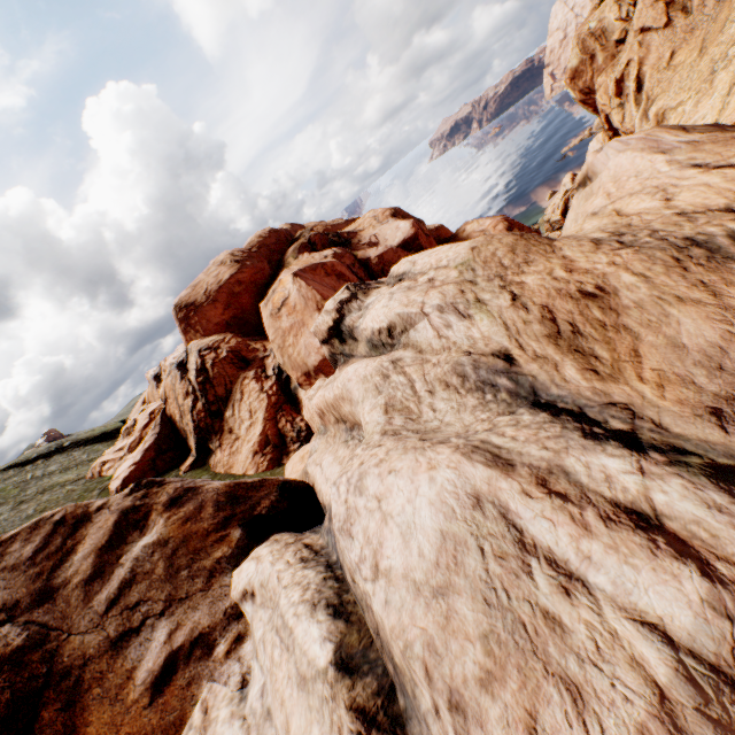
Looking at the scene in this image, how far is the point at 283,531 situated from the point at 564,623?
10.8ft

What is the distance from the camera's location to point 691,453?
2.03 metres

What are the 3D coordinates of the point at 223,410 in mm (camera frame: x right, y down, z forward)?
(-14523, 4340, 37031)

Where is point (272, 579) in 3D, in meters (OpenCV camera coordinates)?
(-0.86, 1.91, 3.32)

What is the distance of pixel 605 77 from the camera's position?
107 feet

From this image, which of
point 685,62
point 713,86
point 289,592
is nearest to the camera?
point 289,592

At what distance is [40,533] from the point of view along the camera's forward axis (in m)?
4.56

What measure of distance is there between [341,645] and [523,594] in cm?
126

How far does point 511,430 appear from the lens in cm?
256

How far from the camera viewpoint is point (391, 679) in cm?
215

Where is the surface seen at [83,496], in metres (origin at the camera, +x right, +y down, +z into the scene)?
(-28.83, 13.11, 37.28)

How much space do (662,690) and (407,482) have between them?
142 cm

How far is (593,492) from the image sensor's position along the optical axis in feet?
6.57

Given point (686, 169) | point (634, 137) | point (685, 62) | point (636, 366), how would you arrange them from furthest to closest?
point (685, 62) > point (634, 137) > point (686, 169) > point (636, 366)

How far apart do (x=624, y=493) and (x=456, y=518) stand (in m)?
0.89

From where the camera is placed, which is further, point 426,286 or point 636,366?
point 426,286

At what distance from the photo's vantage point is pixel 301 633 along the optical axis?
8.38ft

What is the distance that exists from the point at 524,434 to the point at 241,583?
3.06 meters

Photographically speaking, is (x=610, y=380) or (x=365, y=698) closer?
(x=365, y=698)

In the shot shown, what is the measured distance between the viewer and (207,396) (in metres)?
37.0

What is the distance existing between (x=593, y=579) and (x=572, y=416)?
103 cm

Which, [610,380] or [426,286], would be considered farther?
[426,286]

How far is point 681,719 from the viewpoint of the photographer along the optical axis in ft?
4.59
